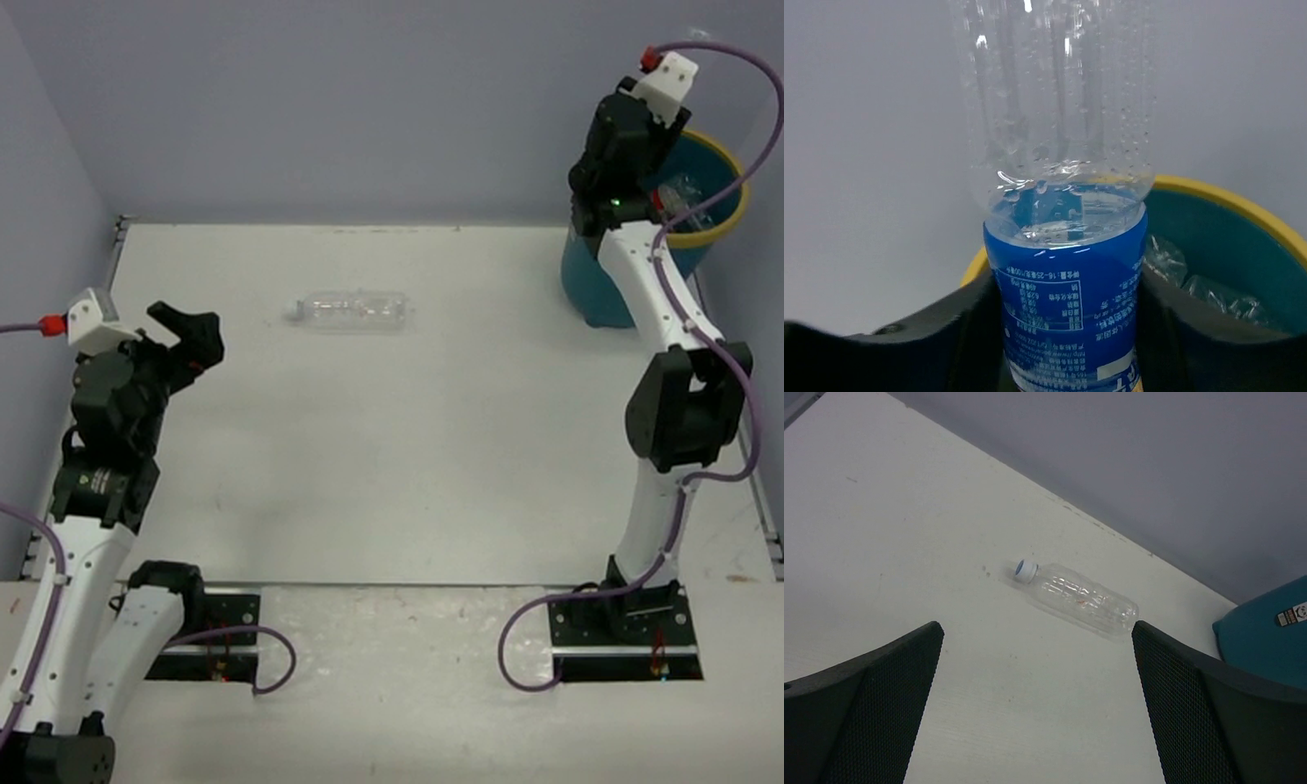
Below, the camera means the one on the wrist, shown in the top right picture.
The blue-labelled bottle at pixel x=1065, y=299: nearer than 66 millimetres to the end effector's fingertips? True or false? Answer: true
